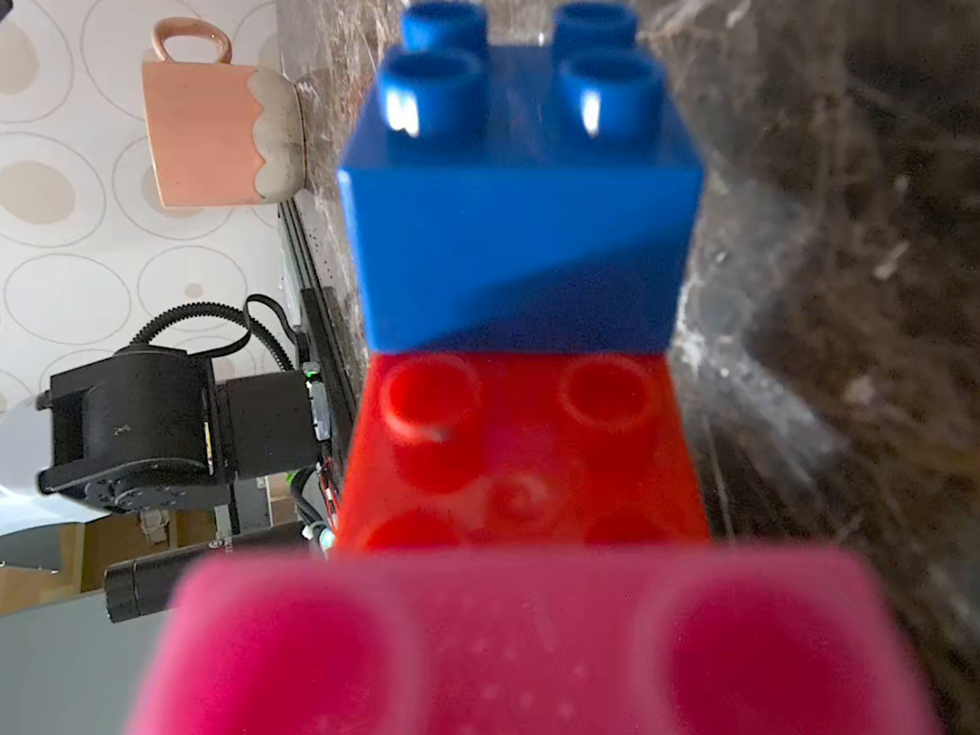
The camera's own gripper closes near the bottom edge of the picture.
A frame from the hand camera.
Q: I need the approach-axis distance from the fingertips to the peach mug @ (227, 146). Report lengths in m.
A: Approx. 0.373 m.
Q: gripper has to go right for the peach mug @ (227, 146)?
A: no
